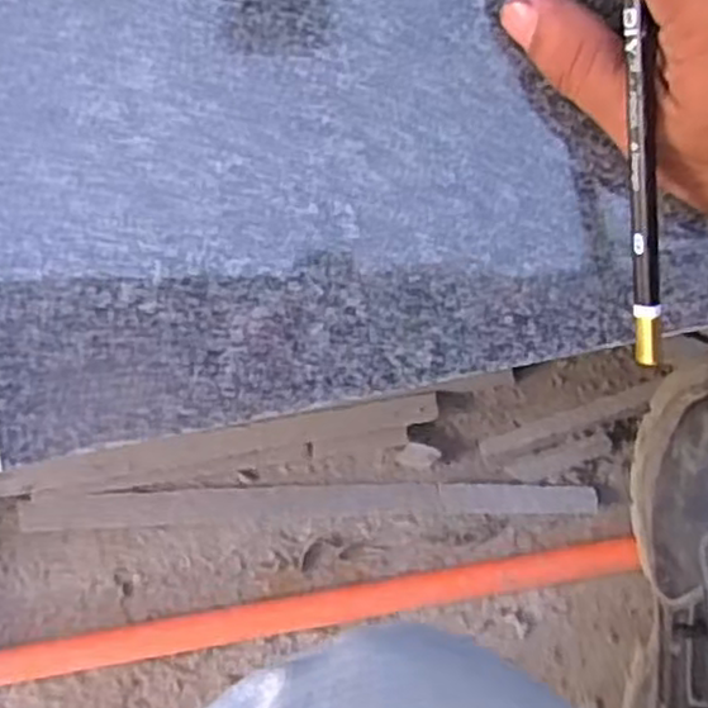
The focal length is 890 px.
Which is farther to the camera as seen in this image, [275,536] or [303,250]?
[275,536]

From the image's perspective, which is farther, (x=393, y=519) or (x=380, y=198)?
(x=393, y=519)

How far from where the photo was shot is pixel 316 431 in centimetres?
53.2

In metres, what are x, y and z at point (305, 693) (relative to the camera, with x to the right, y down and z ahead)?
(-0.011, 0.081, 0.218)

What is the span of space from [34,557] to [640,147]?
1.460 feet

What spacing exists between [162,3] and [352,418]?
0.313 meters

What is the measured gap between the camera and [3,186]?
0.862ft

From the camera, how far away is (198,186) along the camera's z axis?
0.870 ft

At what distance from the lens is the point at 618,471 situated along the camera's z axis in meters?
0.546

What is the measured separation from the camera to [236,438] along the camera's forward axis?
1.733ft

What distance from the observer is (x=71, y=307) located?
265 mm

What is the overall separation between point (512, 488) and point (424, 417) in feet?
0.237

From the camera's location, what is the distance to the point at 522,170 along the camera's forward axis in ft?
0.876

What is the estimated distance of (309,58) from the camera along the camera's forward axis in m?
0.264

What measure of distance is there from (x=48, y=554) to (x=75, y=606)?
3.7cm

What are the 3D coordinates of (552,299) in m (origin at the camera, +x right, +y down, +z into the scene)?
(0.061, -0.017, 0.269)

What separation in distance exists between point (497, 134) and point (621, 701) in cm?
42.9

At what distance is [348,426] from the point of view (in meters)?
0.535

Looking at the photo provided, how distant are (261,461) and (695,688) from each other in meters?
0.264

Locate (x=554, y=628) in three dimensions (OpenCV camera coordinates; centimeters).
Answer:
(12.5, 17.0, 56.0)
